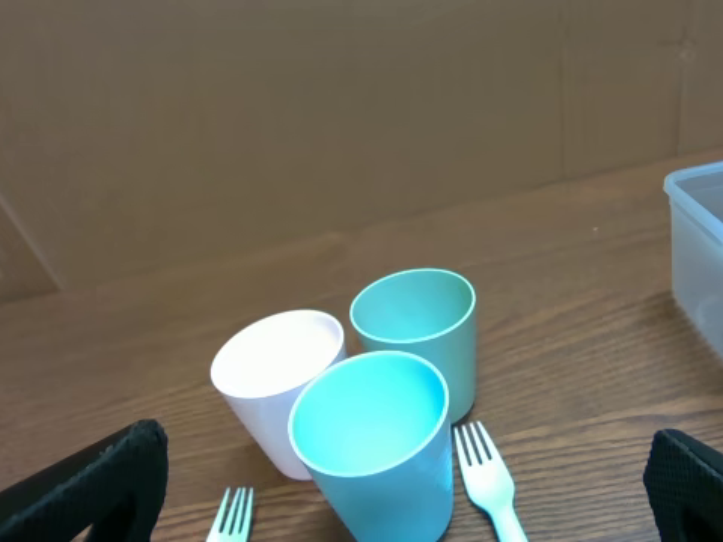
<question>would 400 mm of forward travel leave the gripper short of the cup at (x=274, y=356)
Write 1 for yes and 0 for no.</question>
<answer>0</answer>
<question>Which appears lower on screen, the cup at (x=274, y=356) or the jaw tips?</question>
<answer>the jaw tips</answer>
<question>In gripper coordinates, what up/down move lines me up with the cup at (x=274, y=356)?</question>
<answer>107 mm down</answer>
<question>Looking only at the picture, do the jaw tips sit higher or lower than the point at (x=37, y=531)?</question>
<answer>higher</answer>
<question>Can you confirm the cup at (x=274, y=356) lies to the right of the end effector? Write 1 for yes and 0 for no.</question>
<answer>0</answer>
